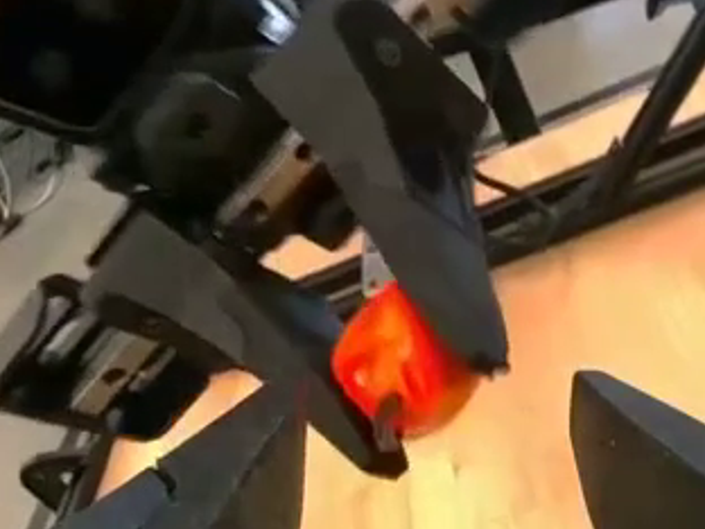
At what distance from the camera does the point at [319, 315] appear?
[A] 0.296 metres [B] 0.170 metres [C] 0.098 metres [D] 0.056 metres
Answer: [B]
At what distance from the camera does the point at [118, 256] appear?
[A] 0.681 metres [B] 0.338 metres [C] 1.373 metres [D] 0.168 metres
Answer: [D]
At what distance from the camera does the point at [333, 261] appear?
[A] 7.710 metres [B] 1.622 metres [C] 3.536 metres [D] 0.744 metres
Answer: [D]
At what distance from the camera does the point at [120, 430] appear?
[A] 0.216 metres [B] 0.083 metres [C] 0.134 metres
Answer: [A]
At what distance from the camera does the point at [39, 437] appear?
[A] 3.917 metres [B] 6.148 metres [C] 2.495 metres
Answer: [C]
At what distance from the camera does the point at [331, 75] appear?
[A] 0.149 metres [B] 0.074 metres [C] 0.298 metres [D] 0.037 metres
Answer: [A]
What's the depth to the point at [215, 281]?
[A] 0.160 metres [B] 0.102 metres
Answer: [A]
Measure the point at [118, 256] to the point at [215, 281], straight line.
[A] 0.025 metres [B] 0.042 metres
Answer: [A]
